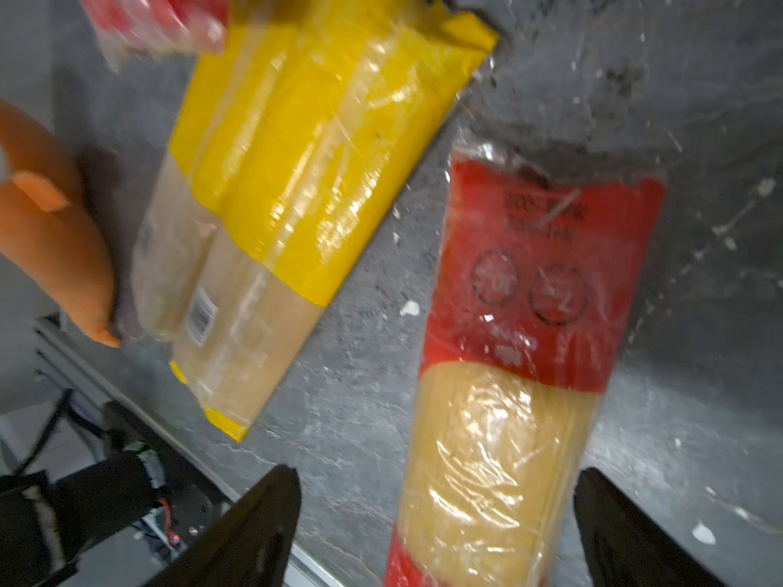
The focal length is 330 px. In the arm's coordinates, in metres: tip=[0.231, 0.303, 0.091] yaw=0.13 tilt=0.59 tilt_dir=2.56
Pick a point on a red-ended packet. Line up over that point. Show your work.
Red-ended packet: pixel (543, 253)
Going straight down, the gripper lands at: (487, 409)
Offset right in the picture ≈ 0.022 m
Offset up in the picture ≈ 0.061 m
Picture right, in the arm's axes = (cos(yaw), sin(yaw)) = (cos(0.13), sin(0.13)) = (0.992, 0.130)
Picture up, in the arm's axes = (-sin(yaw), cos(yaw)) = (-0.130, 0.992)
Move = offset right * picture right + offset up * picture up = 0.022 * (0.992, 0.130) + 0.061 * (-0.130, 0.992) = (0.014, 0.063) m
Goal = tip + move = (0.231, 0.303) + (0.014, 0.063) = (0.245, 0.366) m
Distance to move = sqrt(0.014^2 + 0.063^2) = 0.065 m
Already lined up (within 0.02 m)? 0.065 >= 0.02, so no
